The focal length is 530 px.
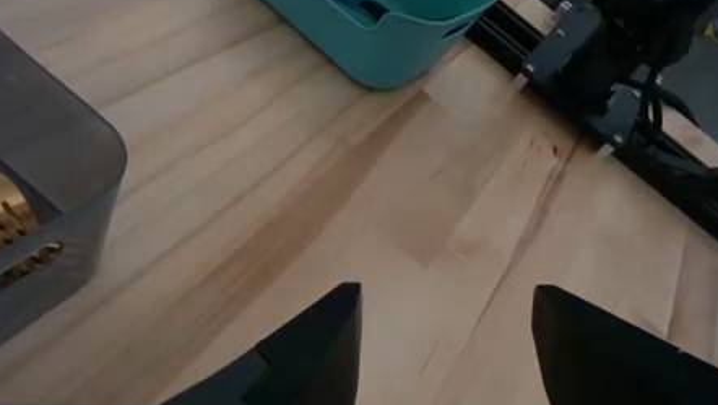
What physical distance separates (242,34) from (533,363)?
0.311 metres

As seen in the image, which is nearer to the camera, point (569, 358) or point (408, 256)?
point (569, 358)

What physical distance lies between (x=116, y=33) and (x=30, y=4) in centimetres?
4.9

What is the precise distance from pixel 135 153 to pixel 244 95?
88 millimetres

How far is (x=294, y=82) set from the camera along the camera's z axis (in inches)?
15.52

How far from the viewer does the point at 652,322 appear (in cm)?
38.6

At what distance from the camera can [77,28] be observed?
1.139 ft

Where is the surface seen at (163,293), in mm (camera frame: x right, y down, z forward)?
(-97, 46, 270)

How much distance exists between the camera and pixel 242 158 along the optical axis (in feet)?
1.108

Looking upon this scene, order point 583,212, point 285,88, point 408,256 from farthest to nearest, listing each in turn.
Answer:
point 583,212, point 285,88, point 408,256

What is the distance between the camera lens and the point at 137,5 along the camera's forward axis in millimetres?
379

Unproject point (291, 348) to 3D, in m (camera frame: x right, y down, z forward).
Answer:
(-0.009, 0.021, 0.075)

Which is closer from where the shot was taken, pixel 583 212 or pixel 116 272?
pixel 116 272

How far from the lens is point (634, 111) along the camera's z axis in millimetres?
510

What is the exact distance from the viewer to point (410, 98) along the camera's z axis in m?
0.434

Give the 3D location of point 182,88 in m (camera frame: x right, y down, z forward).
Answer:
(-0.113, -0.073, 0.352)

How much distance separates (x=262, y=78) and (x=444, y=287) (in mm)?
194

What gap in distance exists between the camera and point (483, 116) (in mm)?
458

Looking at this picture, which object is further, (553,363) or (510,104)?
(510,104)

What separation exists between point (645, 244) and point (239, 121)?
353 mm

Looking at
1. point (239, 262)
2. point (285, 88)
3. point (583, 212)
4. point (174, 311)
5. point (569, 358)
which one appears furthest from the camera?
point (583, 212)

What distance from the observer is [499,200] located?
0.403m

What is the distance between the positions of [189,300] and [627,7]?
0.414 metres
